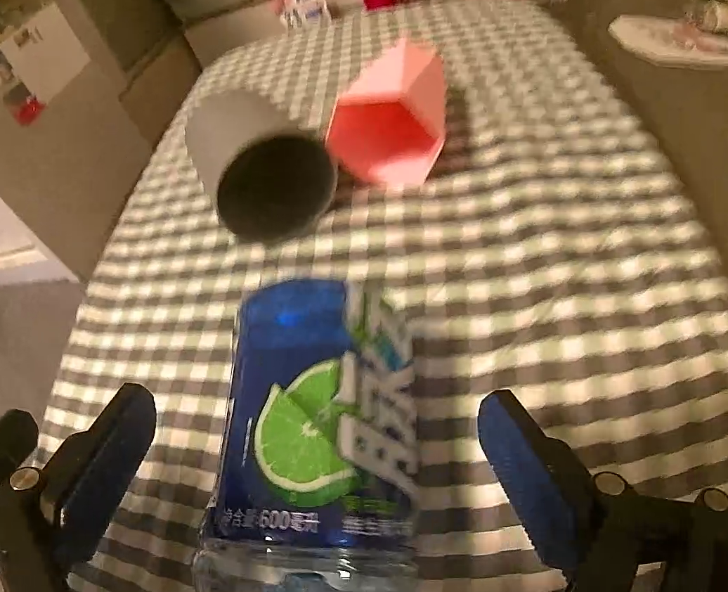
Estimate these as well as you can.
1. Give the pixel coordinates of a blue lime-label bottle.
<311, 430>
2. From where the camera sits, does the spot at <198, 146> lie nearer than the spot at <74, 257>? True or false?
True.
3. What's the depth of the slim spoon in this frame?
Not in frame.
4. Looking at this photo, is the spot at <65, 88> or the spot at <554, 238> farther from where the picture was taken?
The spot at <65, 88>.
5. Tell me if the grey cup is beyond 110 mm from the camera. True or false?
True.
